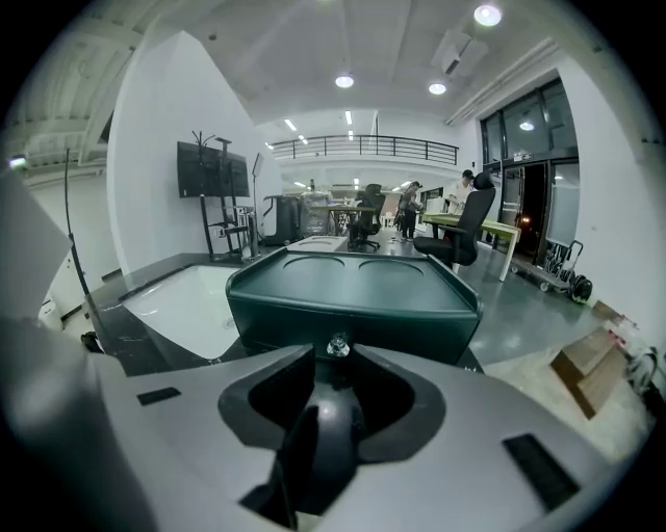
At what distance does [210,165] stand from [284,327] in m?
2.299

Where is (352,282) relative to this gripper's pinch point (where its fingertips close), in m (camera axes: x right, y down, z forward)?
(0.027, -0.040, 0.056)

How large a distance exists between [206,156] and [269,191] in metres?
1.939

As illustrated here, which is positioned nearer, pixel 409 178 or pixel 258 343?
pixel 258 343

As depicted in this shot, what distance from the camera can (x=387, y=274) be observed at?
17.8 centimetres

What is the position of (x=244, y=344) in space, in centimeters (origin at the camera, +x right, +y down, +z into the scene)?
(-10.7, 9.1, 16.4)

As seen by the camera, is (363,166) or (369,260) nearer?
(369,260)

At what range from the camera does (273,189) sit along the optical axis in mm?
3383

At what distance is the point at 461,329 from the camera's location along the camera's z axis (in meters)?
0.104

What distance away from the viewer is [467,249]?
1050 mm

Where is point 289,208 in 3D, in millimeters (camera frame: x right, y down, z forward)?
(-836, -1192, 2886)

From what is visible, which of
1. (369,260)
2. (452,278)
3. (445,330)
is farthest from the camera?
(369,260)

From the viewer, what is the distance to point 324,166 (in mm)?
4770

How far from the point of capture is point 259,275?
17.6 cm

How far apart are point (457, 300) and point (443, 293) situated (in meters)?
0.015

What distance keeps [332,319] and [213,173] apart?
2.330 m

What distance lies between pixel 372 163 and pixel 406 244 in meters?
3.174

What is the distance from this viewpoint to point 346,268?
199mm

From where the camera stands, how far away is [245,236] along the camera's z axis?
445mm

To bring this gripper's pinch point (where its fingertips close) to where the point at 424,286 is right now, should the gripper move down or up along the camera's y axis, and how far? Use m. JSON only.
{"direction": "up", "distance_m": 0.035}

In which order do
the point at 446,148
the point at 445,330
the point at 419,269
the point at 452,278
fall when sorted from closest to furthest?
the point at 445,330 → the point at 452,278 → the point at 419,269 → the point at 446,148

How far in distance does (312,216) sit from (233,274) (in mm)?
2730

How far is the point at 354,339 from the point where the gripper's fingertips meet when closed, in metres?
0.032

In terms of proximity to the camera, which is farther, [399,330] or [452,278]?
[452,278]

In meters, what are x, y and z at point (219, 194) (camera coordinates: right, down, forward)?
(-1.450, -0.954, 1.635)

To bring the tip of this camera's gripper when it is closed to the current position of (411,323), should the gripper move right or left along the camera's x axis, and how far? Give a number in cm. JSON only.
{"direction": "right", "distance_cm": 6.8}

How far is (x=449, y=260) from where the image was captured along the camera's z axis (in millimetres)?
1125
